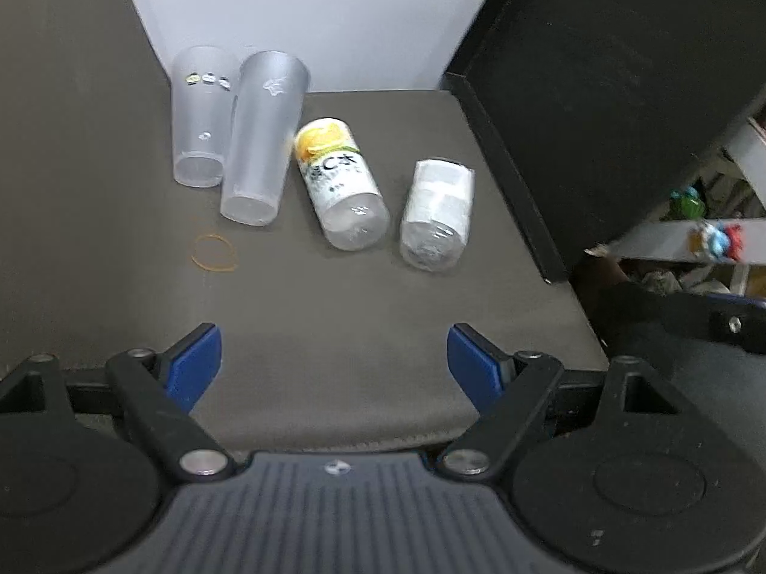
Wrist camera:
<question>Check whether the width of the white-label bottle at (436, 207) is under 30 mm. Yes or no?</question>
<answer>No.</answer>
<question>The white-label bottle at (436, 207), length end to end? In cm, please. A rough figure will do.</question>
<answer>11 cm.</answer>
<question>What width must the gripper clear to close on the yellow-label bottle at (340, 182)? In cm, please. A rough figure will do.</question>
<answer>6 cm.</answer>
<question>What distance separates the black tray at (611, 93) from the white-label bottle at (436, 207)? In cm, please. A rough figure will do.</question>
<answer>23 cm.</answer>
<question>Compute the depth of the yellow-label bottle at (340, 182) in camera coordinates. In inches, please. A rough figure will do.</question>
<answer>16 in.</answer>
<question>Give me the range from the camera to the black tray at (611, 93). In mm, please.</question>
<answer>386 mm.</answer>
